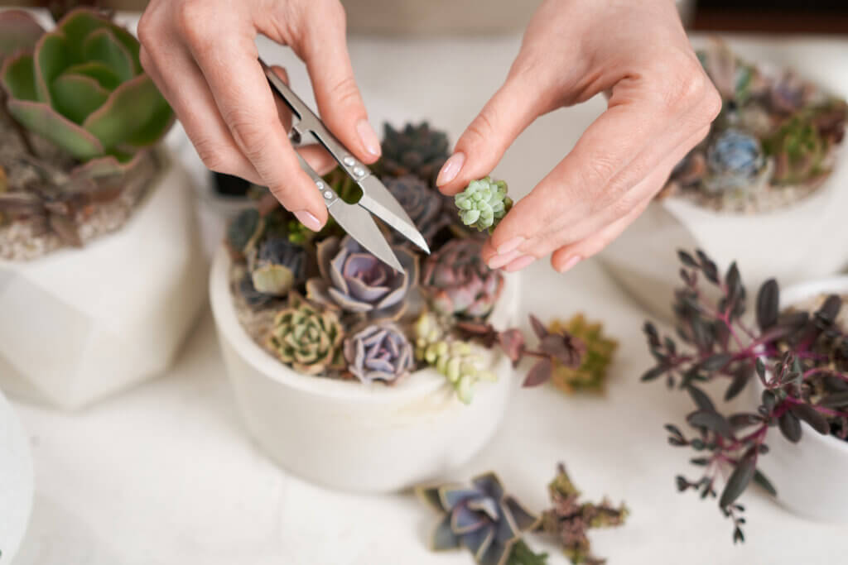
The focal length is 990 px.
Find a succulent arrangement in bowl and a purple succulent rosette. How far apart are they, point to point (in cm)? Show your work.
Succulent arrangement in bowl: at (368, 294), depth ≈ 43.6 cm
Purple succulent rosette: at (361, 279), depth ≈ 44.1 cm
Gap across the image ≈ 0.8 cm
Depth gap = 44.1 - 43.6 = 0.5 cm
Distance = √(gap across the image² + depth gap²) = √(0.8² + 0.5²) = 0.9 cm
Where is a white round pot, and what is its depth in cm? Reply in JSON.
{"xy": [357, 410], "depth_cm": 43.7}
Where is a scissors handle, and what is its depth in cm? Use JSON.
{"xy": [315, 127], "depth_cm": 42.3}
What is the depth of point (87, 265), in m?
0.468
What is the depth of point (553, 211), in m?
0.396
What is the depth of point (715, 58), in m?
0.555
